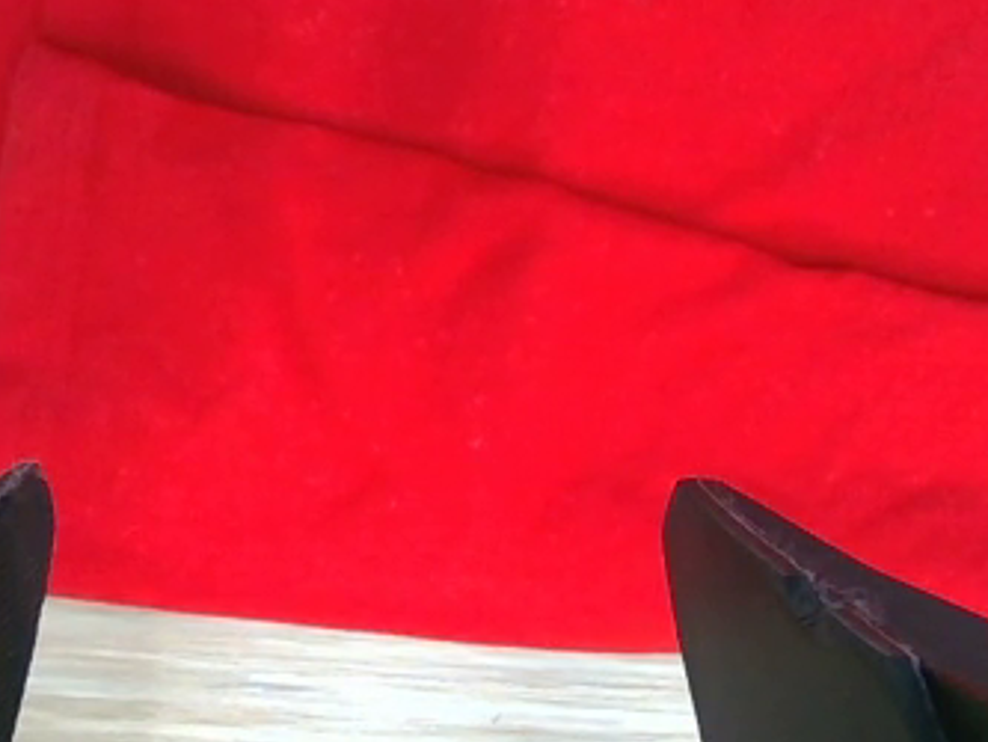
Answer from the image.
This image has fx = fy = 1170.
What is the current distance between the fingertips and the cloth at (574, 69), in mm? 146 millimeters.
